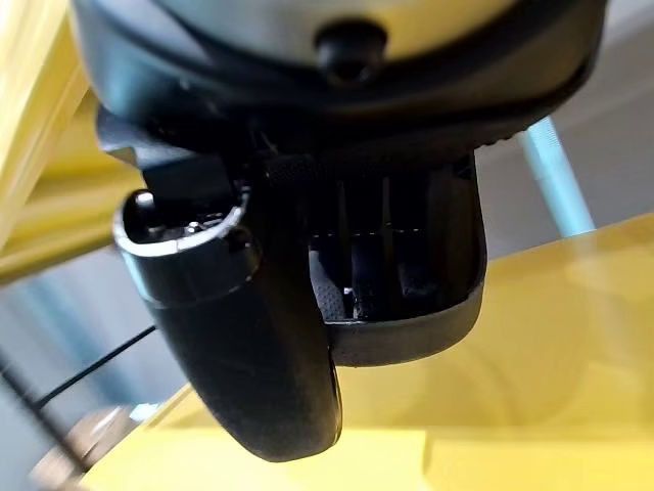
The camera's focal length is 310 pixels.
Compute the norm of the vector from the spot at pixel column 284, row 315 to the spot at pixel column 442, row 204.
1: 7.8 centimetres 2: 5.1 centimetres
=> 2
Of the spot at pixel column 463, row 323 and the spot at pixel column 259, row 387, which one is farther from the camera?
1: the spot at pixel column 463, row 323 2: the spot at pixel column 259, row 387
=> 1
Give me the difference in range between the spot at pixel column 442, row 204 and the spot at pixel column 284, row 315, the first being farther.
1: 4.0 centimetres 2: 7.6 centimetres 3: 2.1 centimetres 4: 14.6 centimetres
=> 3
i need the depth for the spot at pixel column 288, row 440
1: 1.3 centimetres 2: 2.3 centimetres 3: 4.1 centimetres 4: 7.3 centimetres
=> 4
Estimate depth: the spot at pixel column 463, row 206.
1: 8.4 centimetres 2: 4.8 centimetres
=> 1
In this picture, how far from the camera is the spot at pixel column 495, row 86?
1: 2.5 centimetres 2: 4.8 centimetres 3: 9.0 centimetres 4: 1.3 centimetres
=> 2
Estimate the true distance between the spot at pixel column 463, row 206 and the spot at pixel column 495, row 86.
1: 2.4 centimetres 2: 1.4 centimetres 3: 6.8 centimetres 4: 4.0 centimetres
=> 4
